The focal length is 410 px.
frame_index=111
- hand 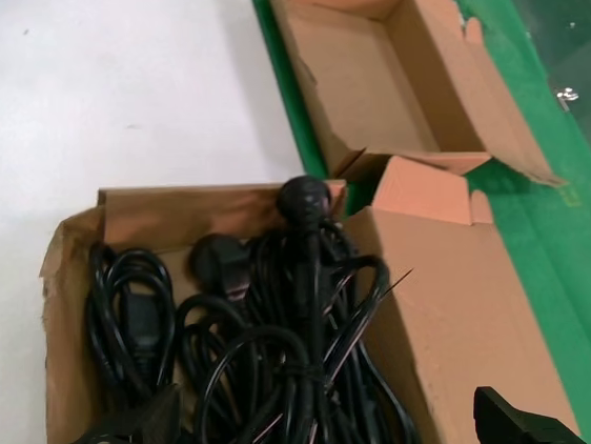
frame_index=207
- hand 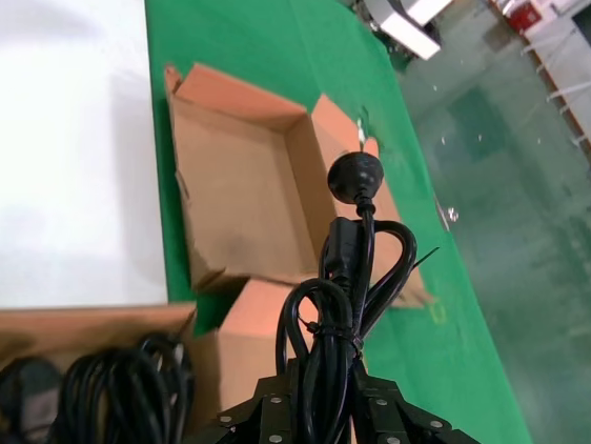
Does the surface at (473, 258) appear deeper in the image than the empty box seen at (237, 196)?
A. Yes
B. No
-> A
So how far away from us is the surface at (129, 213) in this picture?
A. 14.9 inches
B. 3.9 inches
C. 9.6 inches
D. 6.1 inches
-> A
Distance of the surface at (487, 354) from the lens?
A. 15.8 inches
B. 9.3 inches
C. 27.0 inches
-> C
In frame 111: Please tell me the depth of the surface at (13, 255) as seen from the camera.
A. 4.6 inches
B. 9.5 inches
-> B
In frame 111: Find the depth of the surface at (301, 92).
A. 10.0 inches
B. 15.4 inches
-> B
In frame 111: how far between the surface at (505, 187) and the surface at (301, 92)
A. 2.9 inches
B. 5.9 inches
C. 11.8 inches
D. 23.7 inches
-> C
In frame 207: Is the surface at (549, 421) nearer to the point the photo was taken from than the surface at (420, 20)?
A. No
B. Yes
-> B
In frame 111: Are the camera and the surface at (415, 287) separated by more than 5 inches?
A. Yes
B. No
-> A
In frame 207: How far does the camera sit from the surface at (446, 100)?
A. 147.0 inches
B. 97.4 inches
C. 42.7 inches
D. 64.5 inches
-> A
